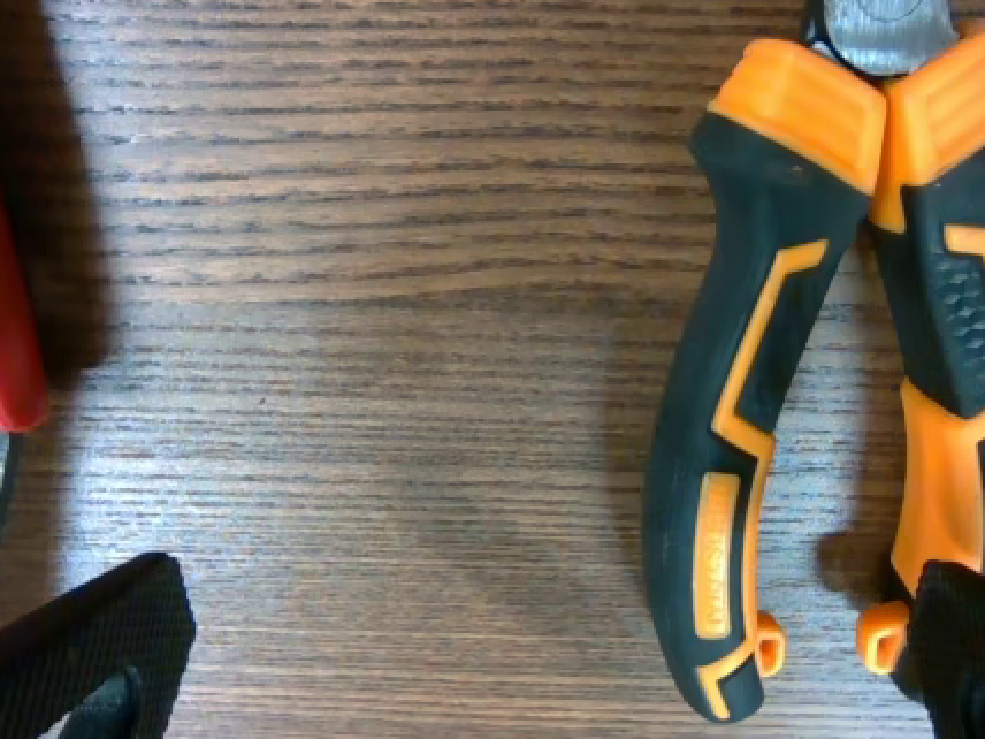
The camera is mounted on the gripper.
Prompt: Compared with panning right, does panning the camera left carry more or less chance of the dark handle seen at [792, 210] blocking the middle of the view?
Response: Less.

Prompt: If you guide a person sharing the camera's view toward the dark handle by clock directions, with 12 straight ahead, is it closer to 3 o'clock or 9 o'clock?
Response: 3 o'clock.

